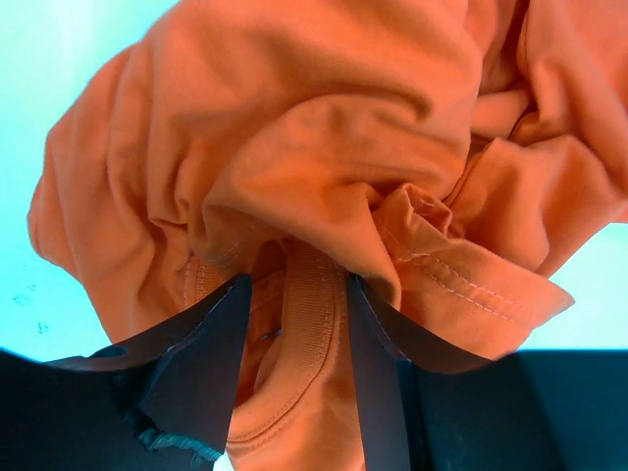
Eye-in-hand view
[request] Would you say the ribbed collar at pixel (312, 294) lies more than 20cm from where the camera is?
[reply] no
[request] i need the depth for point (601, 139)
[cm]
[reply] 15.3cm
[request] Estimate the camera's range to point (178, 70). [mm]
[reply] 104mm
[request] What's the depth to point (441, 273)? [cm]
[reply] 13.1cm
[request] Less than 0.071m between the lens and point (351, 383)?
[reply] no
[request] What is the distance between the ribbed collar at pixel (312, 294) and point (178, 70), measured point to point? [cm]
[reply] 8.5cm
